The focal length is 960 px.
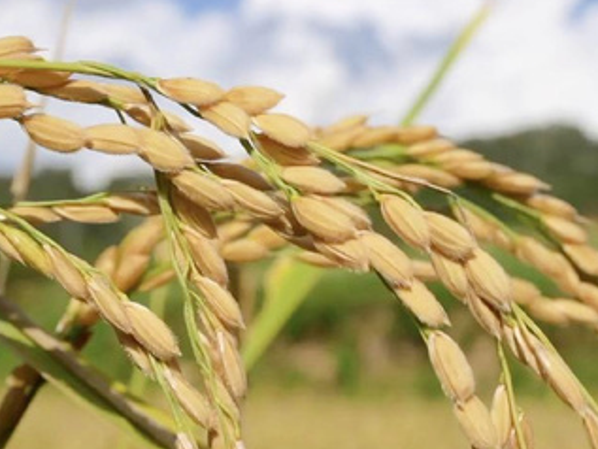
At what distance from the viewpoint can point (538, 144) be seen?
6067cm

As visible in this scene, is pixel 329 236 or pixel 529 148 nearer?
pixel 329 236

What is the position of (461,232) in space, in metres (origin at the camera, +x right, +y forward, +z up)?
(0.08, 0.44, 0.00)

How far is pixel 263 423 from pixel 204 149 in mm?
4931

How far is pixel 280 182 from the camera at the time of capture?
1.45 feet

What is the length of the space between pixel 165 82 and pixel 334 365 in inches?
435

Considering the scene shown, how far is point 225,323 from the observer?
0.42m

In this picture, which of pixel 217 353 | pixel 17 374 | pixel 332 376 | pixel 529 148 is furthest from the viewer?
pixel 529 148

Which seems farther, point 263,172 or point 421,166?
point 421,166

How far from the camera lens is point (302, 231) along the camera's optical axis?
477 millimetres

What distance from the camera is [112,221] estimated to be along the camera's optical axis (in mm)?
480

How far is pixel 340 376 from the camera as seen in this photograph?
36.8ft

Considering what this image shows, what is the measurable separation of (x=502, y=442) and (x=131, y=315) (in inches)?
7.1

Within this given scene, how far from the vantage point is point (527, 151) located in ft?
197

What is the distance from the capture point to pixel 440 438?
4.31 metres

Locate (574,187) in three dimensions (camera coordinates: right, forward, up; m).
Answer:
(14.04, 48.43, 1.87)

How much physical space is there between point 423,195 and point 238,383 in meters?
0.30

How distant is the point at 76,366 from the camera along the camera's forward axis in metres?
0.55

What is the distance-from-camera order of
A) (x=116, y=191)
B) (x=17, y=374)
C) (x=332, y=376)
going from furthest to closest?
1. (x=332, y=376)
2. (x=17, y=374)
3. (x=116, y=191)

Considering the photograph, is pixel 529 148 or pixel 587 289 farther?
pixel 529 148

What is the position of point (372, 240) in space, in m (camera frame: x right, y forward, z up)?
(0.03, 0.43, -0.01)

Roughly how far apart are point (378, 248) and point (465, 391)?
0.25 feet

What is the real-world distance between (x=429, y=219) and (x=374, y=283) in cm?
1172
